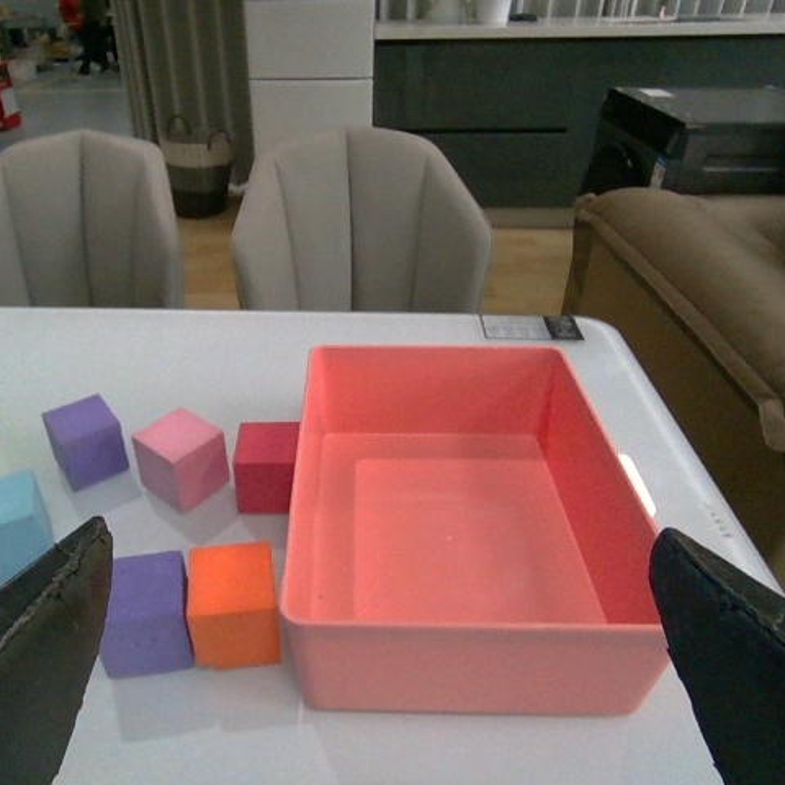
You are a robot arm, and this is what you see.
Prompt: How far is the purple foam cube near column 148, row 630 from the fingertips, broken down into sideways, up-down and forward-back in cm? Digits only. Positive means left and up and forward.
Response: +12.7, -27.7, +21.9

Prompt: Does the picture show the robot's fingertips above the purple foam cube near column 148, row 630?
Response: yes

